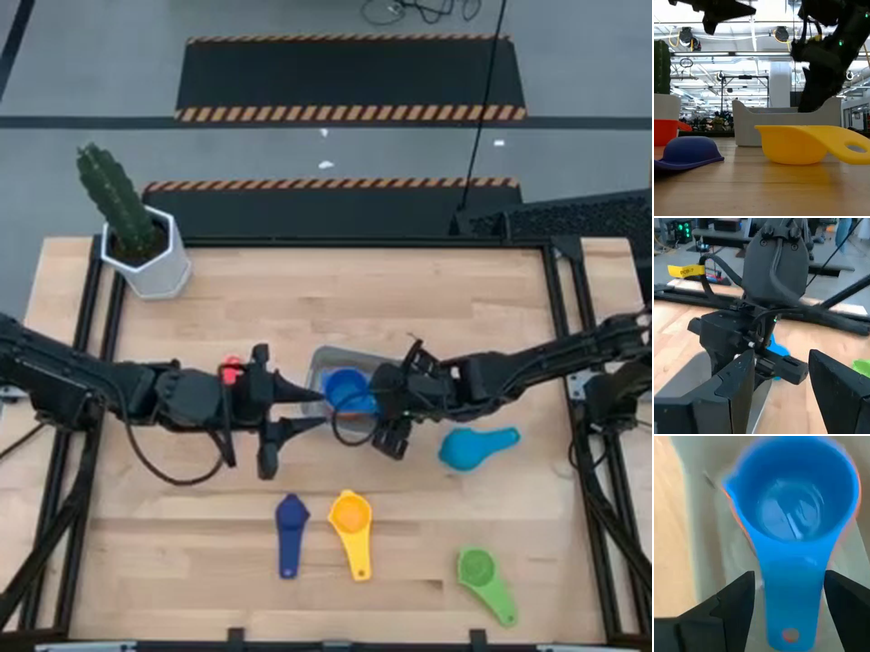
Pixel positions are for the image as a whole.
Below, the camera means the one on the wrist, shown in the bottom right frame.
How far would the fingers have to move in a straight line to touch the blue measuring cup at <794, 526>, in centimetres? Answer: approx 4.5 centimetres
